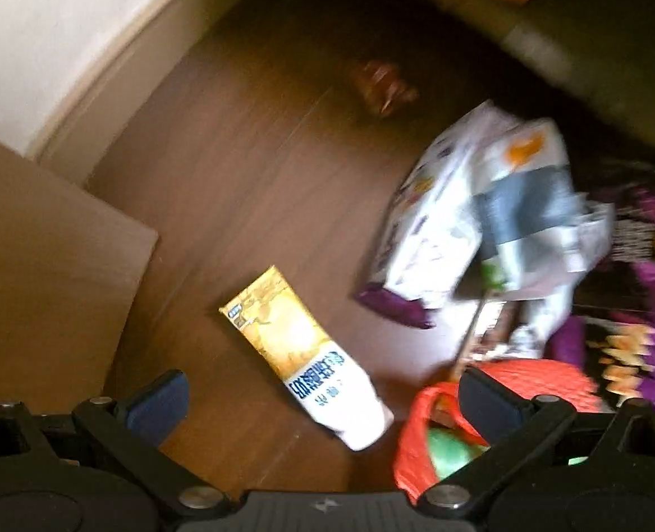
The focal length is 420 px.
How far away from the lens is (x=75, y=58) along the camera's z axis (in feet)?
0.780

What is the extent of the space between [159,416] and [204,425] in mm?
205

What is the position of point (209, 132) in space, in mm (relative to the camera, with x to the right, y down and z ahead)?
(-96, -109, 322)

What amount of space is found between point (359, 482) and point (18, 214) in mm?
287

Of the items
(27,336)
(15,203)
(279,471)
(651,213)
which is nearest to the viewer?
(15,203)

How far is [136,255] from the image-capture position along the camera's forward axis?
28.6 cm

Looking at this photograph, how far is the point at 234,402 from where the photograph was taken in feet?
0.975

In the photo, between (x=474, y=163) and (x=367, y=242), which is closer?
(x=474, y=163)

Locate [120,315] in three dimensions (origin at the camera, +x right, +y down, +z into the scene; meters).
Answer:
(-0.157, 0.037, 0.292)

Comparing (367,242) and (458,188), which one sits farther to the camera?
(367,242)

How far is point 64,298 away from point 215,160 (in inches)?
6.38

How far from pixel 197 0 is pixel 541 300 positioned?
0.363m

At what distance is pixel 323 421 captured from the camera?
27.2cm

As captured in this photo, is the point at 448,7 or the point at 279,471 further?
the point at 279,471

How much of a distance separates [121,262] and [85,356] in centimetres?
7.1

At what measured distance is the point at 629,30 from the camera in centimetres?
18.7

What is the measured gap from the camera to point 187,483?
0.203ft

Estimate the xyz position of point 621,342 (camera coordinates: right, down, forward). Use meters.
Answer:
(0.220, 0.056, 0.255)

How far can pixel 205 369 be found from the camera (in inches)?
11.82

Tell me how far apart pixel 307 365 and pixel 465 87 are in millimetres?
264

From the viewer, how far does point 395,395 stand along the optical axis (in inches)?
11.77

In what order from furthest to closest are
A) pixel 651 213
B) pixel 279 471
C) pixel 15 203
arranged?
pixel 279 471 → pixel 651 213 → pixel 15 203

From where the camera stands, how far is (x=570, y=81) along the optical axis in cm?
23.0
